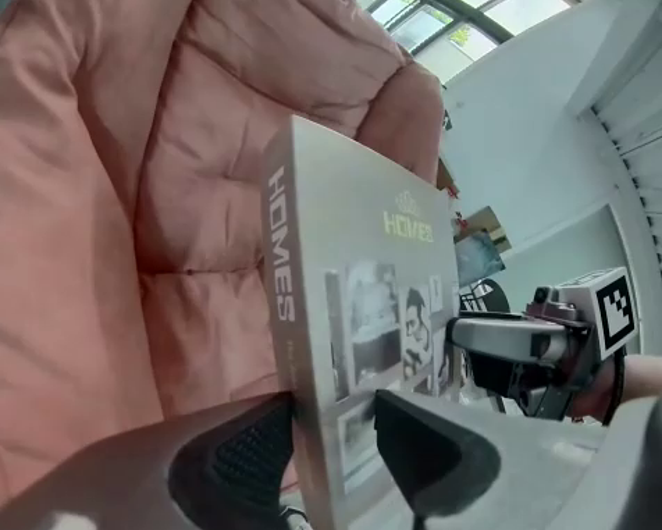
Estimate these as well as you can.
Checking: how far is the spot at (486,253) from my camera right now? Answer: Approximately 1.948 m.
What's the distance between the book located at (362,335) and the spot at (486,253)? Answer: Approximately 2.472 m.
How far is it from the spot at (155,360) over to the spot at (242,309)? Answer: Approximately 0.150 m.
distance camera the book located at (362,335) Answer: Approximately 0.094 m.
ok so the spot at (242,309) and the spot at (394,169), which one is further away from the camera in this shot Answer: The spot at (242,309).
